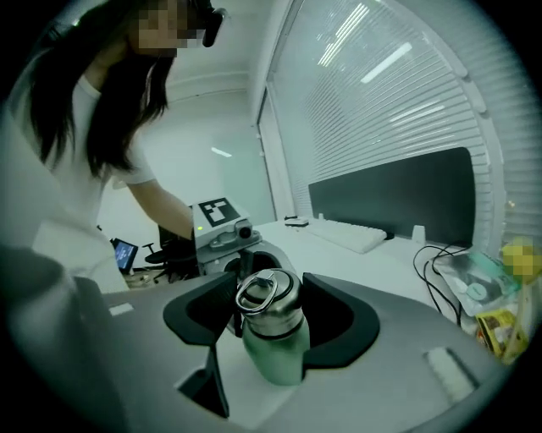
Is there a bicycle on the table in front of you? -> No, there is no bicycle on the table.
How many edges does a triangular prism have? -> A triangular prism has nine edges.
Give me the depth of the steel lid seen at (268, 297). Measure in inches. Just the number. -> 2.9
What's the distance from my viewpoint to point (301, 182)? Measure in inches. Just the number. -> 40.4
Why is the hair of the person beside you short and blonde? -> The person's hair is actually long and dark, not short and blonde.
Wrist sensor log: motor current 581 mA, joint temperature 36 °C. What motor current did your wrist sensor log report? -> 581 mA
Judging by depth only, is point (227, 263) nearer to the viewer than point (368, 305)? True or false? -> false
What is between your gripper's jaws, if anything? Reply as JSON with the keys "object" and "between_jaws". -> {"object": "green bottle with a metal lid", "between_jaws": true}
